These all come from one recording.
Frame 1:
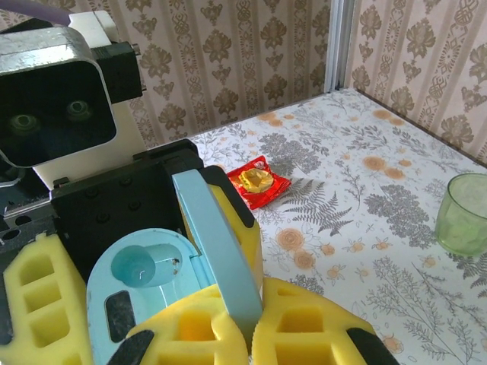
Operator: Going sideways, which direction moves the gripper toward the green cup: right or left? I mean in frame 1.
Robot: right
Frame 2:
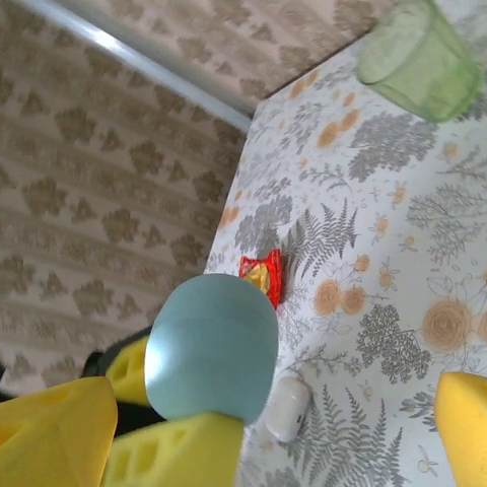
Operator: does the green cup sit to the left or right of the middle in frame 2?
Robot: right
